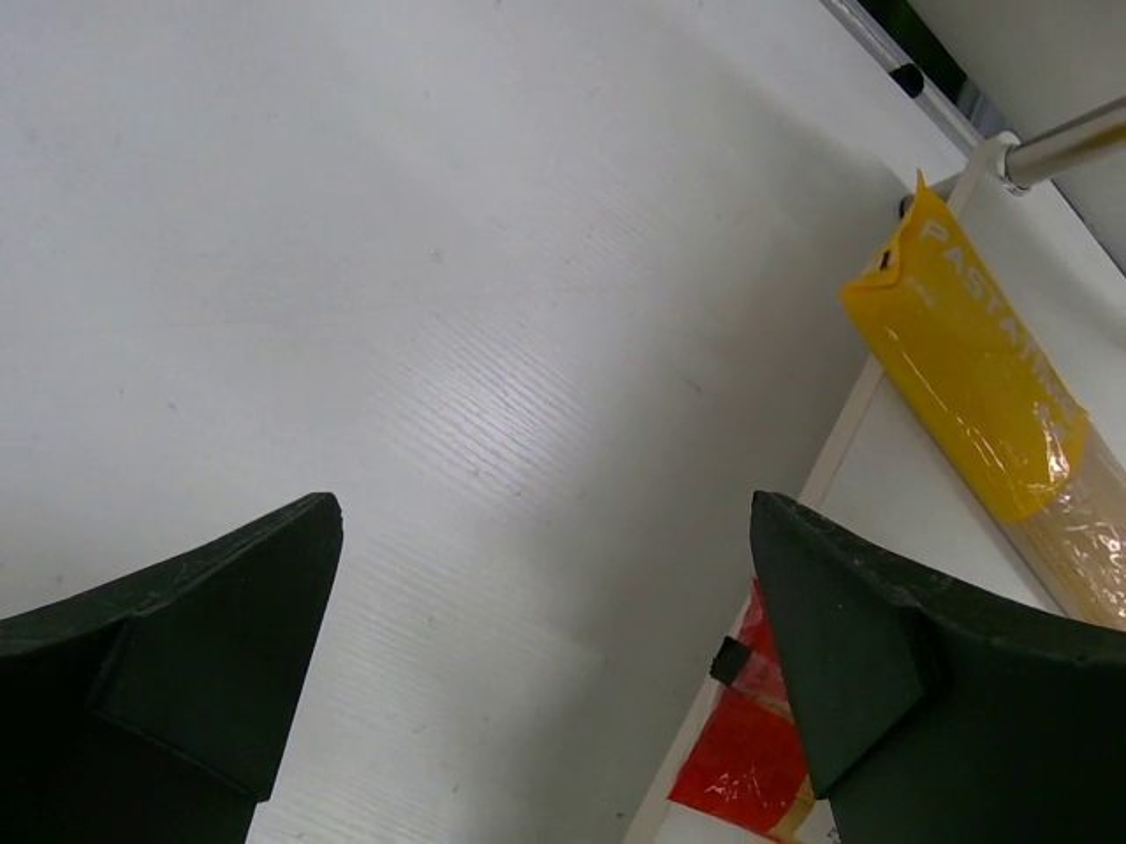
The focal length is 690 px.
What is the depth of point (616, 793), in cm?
32.6
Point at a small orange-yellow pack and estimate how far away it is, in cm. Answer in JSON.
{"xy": [952, 343], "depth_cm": 32.1}
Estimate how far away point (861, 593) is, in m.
0.096
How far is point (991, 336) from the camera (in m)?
0.327
